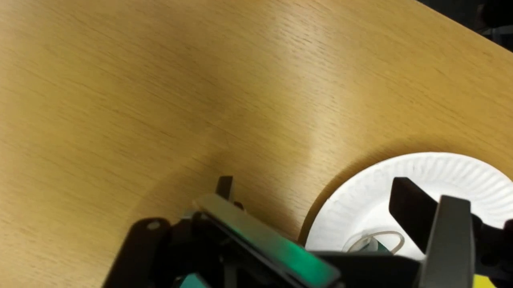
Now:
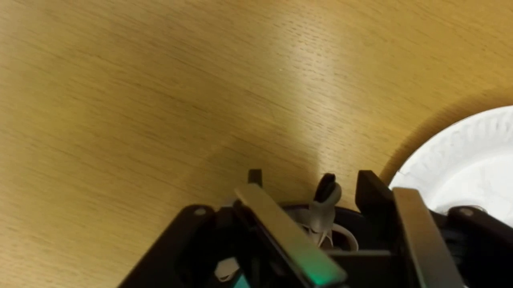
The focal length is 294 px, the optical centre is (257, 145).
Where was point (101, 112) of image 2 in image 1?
[84, 131]
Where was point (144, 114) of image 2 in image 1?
[120, 135]
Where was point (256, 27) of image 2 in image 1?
[218, 70]
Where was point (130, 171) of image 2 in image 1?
[105, 181]
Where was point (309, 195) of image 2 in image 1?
[254, 212]
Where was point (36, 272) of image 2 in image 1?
[22, 258]
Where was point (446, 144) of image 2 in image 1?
[370, 179]
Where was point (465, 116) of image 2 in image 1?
[392, 156]
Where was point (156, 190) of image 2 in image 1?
[126, 198]
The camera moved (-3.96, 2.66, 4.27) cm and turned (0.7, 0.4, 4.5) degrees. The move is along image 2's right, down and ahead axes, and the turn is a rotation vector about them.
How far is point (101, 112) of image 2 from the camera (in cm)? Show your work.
Match in image 1: (84, 131)
Lens distortion: small
Without the rotation = (84, 131) rotated by (-0.7, -0.4, -4.5) degrees = (81, 148)
Shift in y = 148 − 112 = 36 px
Pixels from centre = 148 − 145 = 3 px
Depth = (focal length × move down − pixels from centre × move ahead) ÷ shift = (294 × 2.66 − 3 × 4.27) ÷ 36 = (782.04 − 12.81) ÷ 36 = 769.23 ÷ 36 = 21.4 cm
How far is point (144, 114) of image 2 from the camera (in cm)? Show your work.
Match in image 1: (120, 135)
Lens distortion: small
Without the rotation = (120, 135) rotated by (-0.7, -0.4, -4.5) degrees = (117, 149)
Shift in y = 149 − 114 = 35 px
Pixels from centre = 149 − 145 = 4 px
Depth = (focal length × move down − pixels from centre × move ahead) ÷ shift = (294 × 2.66 − 4 × 4.27) ÷ 35 = (782.04 − 17.08) ÷ 35 = 764.96 ÷ 35 = 21.9 cm
